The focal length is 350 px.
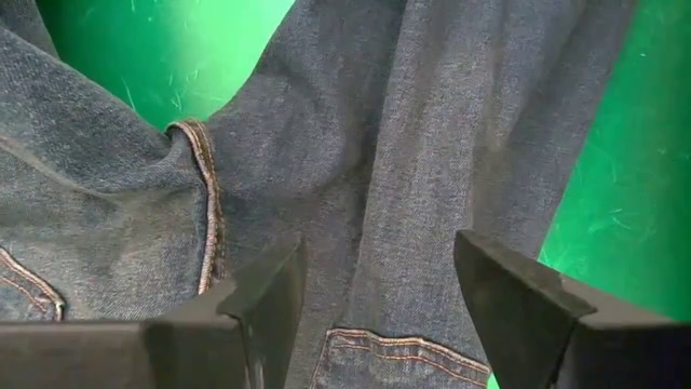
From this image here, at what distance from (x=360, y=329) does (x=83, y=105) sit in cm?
17.0

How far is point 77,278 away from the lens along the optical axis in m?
0.175

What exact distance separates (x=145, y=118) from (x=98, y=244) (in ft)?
0.255

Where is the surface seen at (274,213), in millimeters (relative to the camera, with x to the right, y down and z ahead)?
(-39, 10, 193)

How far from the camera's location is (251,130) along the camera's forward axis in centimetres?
18.3

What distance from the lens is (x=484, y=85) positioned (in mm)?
196

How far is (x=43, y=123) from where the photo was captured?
0.140 meters

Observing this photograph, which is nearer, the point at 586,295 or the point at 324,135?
the point at 586,295

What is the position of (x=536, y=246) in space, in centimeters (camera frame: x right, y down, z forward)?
(11.8, 3.2, 21.8)

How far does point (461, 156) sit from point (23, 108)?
19.8 centimetres

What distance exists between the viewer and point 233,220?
0.605 ft

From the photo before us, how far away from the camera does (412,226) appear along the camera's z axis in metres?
0.189

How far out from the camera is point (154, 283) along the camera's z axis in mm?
173

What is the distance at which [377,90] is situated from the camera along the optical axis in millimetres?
209

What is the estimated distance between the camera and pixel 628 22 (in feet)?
0.759

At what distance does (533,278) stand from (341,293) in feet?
0.467

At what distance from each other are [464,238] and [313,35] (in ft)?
0.483

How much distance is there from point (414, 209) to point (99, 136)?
15.2 centimetres

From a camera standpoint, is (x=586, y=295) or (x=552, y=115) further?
(x=552, y=115)

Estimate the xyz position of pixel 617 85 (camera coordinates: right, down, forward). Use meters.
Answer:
(0.183, -0.074, 0.236)
